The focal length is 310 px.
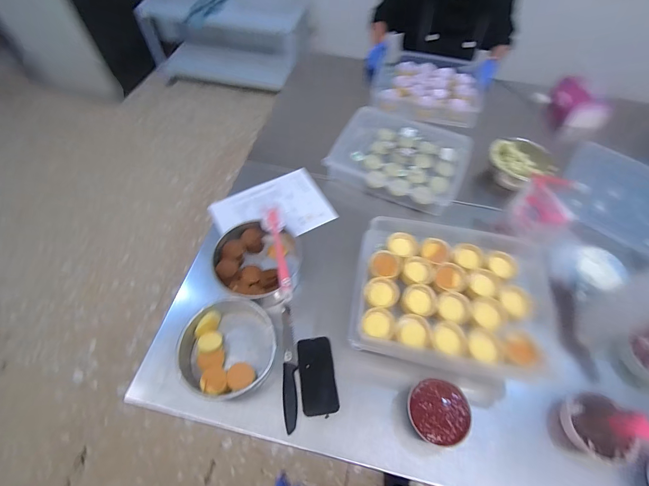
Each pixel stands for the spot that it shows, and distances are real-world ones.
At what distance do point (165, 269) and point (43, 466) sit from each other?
32.83 inches

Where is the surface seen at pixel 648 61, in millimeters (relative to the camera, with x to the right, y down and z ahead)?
(1675, -942, 1615)

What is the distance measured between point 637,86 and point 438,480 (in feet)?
7.330

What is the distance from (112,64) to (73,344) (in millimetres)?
1674

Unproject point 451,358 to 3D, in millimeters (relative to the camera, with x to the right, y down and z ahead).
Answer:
(240, 218, 587)

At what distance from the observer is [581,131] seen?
1.010 metres

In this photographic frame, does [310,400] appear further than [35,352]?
No

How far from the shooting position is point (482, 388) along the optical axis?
0.638 metres

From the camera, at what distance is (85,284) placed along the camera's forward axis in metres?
1.492

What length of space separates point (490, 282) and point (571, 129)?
755 millimetres

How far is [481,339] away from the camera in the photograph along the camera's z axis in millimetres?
589

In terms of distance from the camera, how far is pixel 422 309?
62.7 centimetres

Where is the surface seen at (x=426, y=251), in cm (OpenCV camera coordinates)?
(22.9, 1.8, 70.5)

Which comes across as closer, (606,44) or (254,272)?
(254,272)

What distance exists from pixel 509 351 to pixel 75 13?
2540 mm

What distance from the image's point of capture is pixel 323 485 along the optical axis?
113.8 cm

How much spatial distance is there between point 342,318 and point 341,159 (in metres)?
0.436

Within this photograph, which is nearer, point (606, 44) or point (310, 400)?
point (310, 400)

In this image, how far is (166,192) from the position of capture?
1783 mm

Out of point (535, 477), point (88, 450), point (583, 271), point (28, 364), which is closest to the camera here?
point (535, 477)

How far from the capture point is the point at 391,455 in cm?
57.7

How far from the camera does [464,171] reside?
2.852 ft

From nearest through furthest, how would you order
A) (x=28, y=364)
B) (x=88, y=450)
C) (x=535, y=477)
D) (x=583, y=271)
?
(x=535, y=477) → (x=583, y=271) → (x=88, y=450) → (x=28, y=364)
